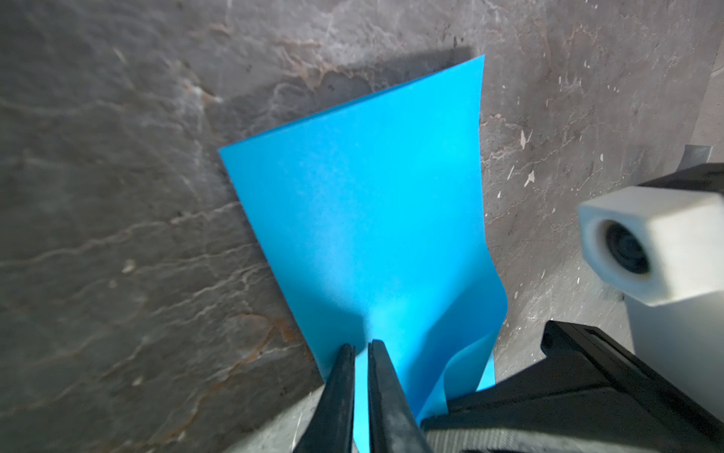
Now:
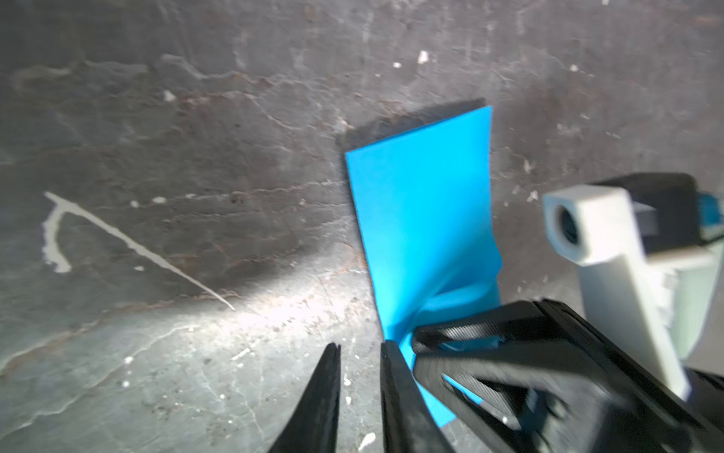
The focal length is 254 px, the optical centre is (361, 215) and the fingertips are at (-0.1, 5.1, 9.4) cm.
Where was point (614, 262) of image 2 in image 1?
[705, 298]
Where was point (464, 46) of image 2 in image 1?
out of view
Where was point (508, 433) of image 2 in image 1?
out of view
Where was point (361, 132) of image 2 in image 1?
[242, 108]
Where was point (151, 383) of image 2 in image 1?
out of view
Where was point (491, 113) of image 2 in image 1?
[483, 67]
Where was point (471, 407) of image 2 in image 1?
out of view
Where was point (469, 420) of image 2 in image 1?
out of view
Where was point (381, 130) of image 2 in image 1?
[287, 102]
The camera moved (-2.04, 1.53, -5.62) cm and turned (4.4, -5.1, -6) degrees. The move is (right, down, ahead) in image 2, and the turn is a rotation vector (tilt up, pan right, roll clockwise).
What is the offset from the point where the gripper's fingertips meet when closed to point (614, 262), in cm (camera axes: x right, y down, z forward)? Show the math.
Same point in image 1: (705, 298)
Lens distortion: small
With the camera's turn undone = (705, 298) rotated by (-4.4, 5.1, 6) degrees = (780, 378)
Parallax in x = 780 − 614 = 166 px
Pixels from centre = 780 − 361 = 419 px
Depth = (focal length × move right − pixels from centre × move ahead) / parallax = (254 × (-2.04) − 419 × (-5.62)) / 166 = (-518.16 − (-2354.78)) / 166 = 1836.62 / 166 = 11.1 cm
Right of the camera = (x − centre x) × depth / focal length = (614 − 361) × 11.1 / 254 = 11.1 cm
Down from the camera = (y − centre y) × depth / focal length = (262 − 215) × 11.1 / 254 = 2.1 cm
Offset = (right, down, depth) − fingertips = (11.1, 2.1, 11.1) − (-0.1, 5.1, 9.4) = (11.2, -3.0, 1.7) cm
Between the fingers? no
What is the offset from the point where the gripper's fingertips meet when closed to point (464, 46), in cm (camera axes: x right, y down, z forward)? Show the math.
Same point in image 1: out of view, so can't triangulate
Depth by eye ≈ 13.8 cm
Right of the camera ≈ 5.6 cm
Down from the camera ≈ -8.6 cm
Offset = (right, down, depth) − fingertips = (5.6, -8.6, 13.8) − (-0.1, 5.1, 9.4) = (5.7, -13.7, 4.4) cm
Between the fingers? no
